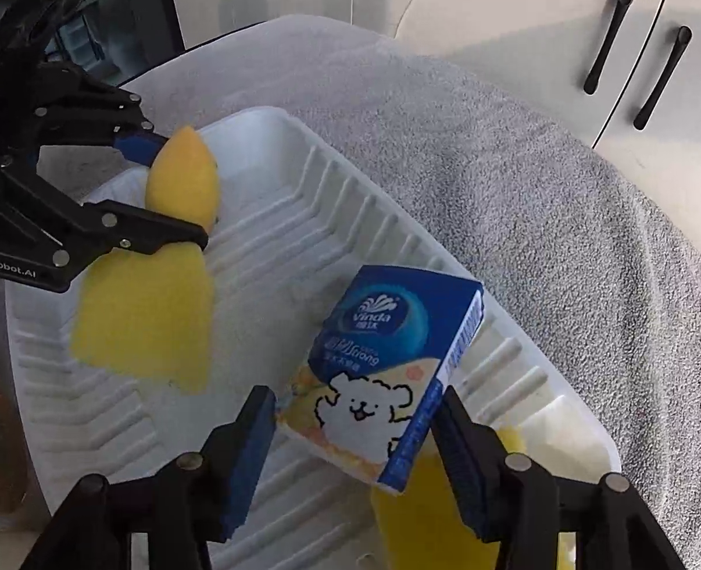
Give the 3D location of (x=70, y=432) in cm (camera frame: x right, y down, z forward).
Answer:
(-12.9, 6.5, 11.5)

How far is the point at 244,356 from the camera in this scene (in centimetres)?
14.7

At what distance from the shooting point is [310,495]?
118 millimetres

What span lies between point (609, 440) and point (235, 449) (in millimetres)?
133

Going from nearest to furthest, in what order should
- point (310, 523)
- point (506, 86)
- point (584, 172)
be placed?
point (310, 523), point (584, 172), point (506, 86)

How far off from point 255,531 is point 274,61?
36.3 cm

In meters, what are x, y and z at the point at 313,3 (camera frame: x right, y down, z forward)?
(-0.061, -0.462, 0.446)

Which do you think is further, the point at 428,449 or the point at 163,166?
the point at 163,166

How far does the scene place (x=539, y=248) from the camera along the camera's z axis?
18.2cm

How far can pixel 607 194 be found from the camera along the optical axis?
0.688ft

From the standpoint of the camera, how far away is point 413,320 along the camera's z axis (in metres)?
0.111

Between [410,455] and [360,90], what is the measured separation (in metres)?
0.266

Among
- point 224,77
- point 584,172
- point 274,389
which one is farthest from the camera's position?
point 224,77

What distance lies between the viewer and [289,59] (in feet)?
0.963

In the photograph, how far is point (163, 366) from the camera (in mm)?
131

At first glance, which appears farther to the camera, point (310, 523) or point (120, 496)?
point (310, 523)

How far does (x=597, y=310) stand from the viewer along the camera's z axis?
0.163 m

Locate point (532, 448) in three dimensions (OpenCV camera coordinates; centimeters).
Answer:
(7.5, 6.6, 12.2)

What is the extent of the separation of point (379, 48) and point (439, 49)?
0.115m

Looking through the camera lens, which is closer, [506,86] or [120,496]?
[120,496]

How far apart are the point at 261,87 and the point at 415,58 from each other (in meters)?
0.154

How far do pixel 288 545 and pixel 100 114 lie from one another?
21.8 centimetres

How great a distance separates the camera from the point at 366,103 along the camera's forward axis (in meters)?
0.248
